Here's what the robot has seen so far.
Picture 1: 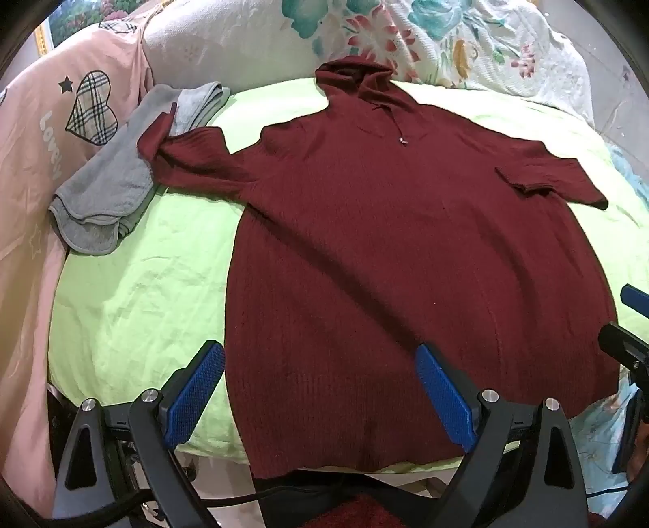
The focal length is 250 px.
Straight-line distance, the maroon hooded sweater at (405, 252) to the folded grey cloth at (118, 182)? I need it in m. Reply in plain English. In the real scene, the maroon hooded sweater at (405, 252) and the folded grey cloth at (118, 182) are separated by 0.511m, point to point.
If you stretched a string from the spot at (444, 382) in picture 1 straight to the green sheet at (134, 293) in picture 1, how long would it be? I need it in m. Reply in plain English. Measured point to point, the spot at (444, 382) in picture 1 and the green sheet at (134, 293) in picture 1 are 0.365m apart.
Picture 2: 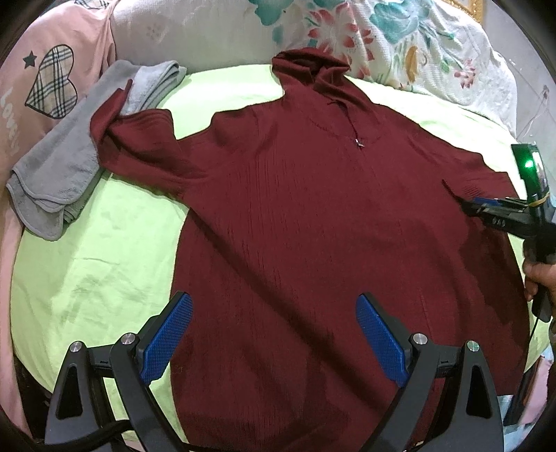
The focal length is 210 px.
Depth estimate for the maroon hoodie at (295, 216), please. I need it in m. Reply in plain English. The maroon hoodie at (295, 216) is at a depth of 0.238m.
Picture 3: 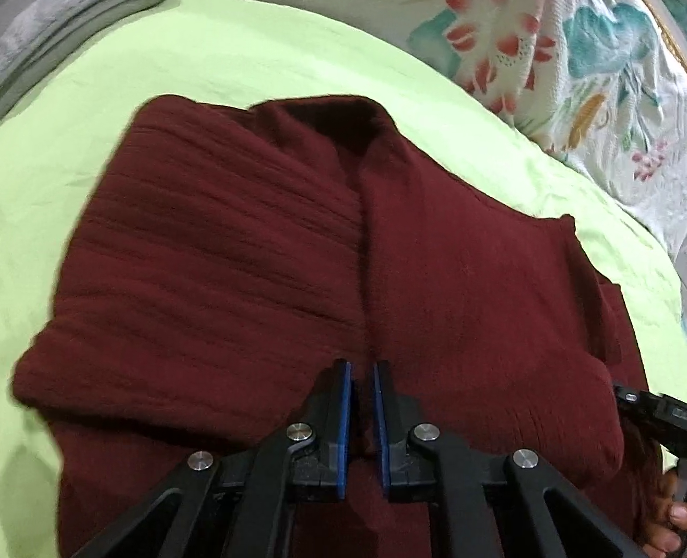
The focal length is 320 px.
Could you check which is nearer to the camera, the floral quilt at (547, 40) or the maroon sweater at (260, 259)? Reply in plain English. Comparing the floral quilt at (547, 40) and the maroon sweater at (260, 259), the smaller distance from the camera belongs to the maroon sweater.
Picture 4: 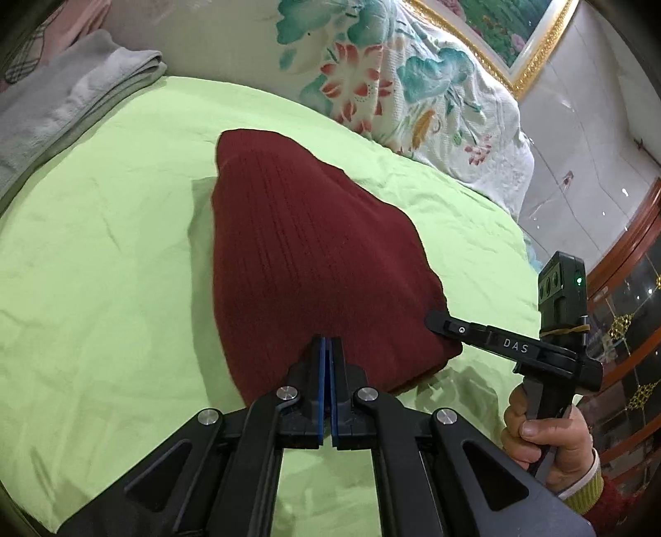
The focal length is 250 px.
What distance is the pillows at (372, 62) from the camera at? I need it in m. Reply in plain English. The range from the camera to the pillows at (372, 62) is 0.387m.
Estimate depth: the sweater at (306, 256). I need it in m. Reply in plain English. Looking through the camera, the sweater at (306, 256) is about 0.151m away.
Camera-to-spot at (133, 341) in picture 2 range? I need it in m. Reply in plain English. The distance from the camera to the spot at (133, 341) in picture 2 is 0.066m.
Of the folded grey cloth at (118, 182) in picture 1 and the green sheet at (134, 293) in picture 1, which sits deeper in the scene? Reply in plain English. Of the pair the folded grey cloth at (118, 182) in picture 1 and the green sheet at (134, 293) in picture 1, the one farther out is the folded grey cloth.
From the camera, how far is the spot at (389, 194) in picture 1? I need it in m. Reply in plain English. Along the camera's viewing axis, the spot at (389, 194) in picture 1 is 0.297m out.
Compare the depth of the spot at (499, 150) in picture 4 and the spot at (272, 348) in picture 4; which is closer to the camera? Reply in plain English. The nearer to the camera, of the spot at (499, 150) in picture 4 and the spot at (272, 348) in picture 4, is the spot at (272, 348) in picture 4.
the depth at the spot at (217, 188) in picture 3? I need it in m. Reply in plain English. The depth at the spot at (217, 188) in picture 3 is 0.131m.
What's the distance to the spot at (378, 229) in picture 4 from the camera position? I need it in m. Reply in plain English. The distance between the camera and the spot at (378, 229) in picture 4 comes out to 0.234m.
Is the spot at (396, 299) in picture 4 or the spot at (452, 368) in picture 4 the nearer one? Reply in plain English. Between the spot at (452, 368) in picture 4 and the spot at (396, 299) in picture 4, the nearer to the camera turns out to be the spot at (396, 299) in picture 4.
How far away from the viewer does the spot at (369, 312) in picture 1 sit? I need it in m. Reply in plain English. The range from the camera to the spot at (369, 312) in picture 1 is 0.229m.
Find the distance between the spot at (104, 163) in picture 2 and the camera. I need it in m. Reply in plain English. Relative to the camera, the spot at (104, 163) in picture 2 sits at a depth of 0.271m.
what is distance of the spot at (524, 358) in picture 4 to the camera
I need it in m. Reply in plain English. The spot at (524, 358) in picture 4 sits 0.133m from the camera.
